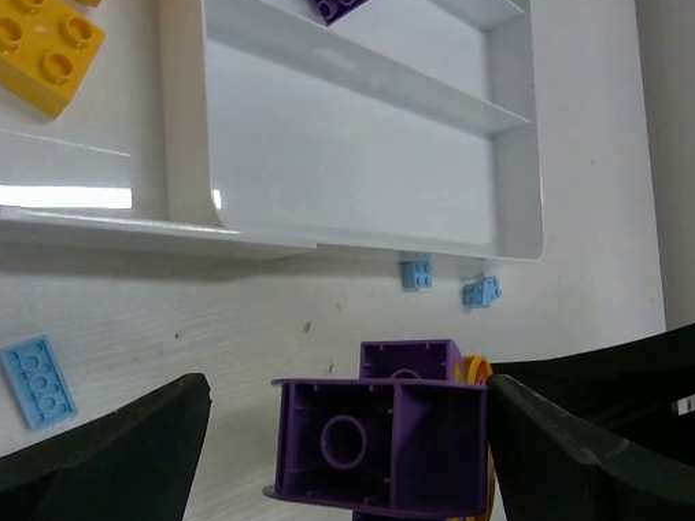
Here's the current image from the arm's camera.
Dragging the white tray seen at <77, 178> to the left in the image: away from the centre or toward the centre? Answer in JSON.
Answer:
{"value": "away from the centre"}
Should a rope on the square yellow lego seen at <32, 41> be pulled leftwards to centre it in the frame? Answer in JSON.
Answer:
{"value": "no"}
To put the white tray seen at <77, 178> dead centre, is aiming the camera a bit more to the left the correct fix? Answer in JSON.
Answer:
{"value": "yes"}
